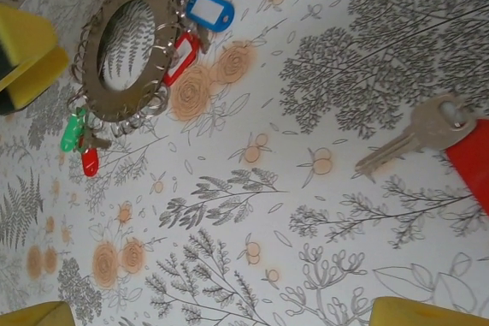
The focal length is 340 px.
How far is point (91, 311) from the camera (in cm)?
31.4
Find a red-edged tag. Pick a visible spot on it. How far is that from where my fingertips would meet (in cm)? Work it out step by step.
Where the fingertips would meet: at (222, 314), depth ≈ 9.3 cm
Red-edged tag: at (187, 45), depth ≈ 25.9 cm
Forward = object depth - fingertip depth = 25.9 - 9.3 = 16.6 cm
Right of the fingertips ≈ -2.5 cm
Down from the fingertips ≈ -14.6 cm
Distance = √(forward² + right² + down²) = √(16.6² + (-2.5)² + (-14.6)²) = 22.2 cm
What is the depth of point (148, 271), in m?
0.27
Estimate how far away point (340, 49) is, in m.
0.18
